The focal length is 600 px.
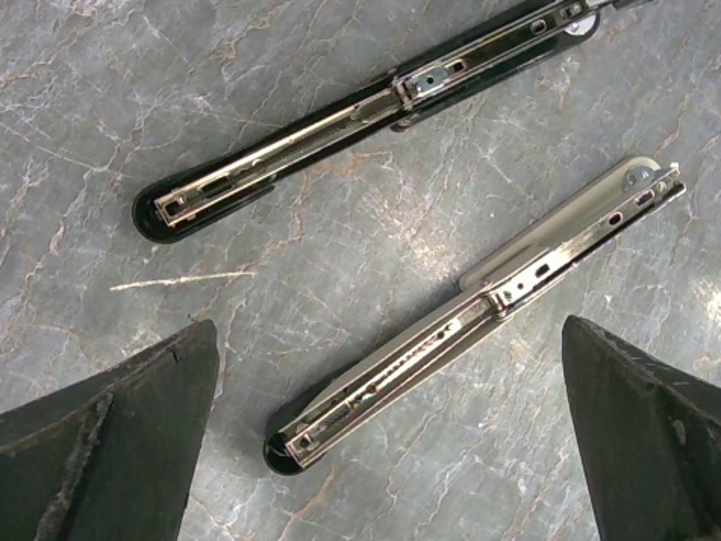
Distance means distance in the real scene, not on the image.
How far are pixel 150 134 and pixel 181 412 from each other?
0.205 metres

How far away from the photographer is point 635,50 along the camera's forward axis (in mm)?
361

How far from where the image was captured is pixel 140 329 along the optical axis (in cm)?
29.9

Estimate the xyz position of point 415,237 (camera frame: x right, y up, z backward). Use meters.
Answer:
(0.031, 0.019, -0.332)

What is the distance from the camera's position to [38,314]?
0.944 ft

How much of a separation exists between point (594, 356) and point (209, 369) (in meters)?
0.089

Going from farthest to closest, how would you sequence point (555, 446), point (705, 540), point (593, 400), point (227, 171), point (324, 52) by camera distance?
point (555, 446)
point (324, 52)
point (227, 171)
point (593, 400)
point (705, 540)

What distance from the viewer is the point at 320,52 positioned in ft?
1.026

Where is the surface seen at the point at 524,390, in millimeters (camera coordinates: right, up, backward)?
(99, -72, -354)

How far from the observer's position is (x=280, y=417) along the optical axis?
31.7 centimetres

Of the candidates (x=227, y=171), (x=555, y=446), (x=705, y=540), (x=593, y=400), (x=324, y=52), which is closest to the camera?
(x=705, y=540)

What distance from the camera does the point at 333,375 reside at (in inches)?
12.77

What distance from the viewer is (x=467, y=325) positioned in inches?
12.50

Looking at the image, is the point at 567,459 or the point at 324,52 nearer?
the point at 324,52

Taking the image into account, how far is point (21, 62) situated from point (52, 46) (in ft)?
0.050

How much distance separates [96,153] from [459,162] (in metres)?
0.189

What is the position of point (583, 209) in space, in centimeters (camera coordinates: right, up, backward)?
(13.4, 3.6, -34.8)

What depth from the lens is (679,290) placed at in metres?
0.379

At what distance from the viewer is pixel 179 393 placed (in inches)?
4.92

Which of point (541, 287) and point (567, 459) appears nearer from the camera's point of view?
point (541, 287)

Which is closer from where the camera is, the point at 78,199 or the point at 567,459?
the point at 78,199

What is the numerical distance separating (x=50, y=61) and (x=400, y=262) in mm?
197

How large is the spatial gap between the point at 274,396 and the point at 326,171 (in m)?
0.122
